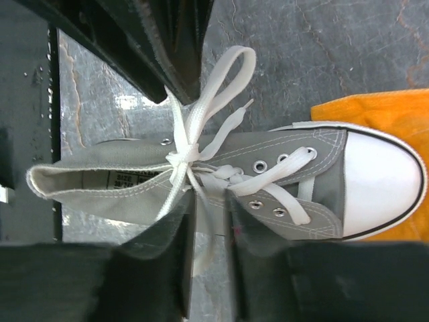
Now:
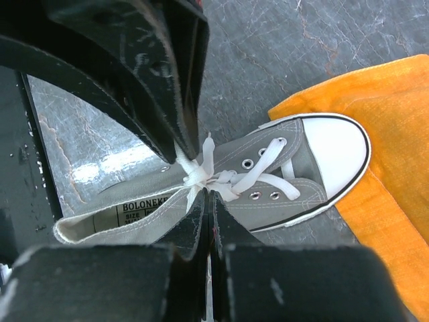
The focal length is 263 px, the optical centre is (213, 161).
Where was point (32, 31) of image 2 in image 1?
moved
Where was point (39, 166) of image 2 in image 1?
[50, 94]
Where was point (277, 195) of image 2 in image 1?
[281, 213]
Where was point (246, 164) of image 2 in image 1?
[258, 167]
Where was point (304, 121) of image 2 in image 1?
[350, 135]
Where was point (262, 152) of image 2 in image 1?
[282, 158]
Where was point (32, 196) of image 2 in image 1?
[36, 124]
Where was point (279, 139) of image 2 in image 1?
[309, 150]
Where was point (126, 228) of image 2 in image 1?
[105, 193]
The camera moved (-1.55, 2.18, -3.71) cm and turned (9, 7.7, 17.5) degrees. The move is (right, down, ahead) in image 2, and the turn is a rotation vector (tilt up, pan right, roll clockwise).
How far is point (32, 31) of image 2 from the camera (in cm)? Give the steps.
Same point in image 1: it moved, so can't triangulate
Depth ~ 7.8 cm
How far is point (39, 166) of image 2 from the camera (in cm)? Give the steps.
Same point in image 1: (50, 94)
Lens distortion: small
Corrected for the turn = (50, 94) rotated by (-9, -7.7, -17.5) degrees = (-8, 193)
Disparity in x = -8 - 39 = -47 px
Pixels from centre = -8 - 213 = -221 px
Depth = (focal length * move right - pixels from centre * move ahead) / disparity = (263 * (-1.55) - (-221) * (-3.71)) / (-47) = (-407.65 - 819.91) / (-47) = -1227.56 / (-47) = 26.1 cm
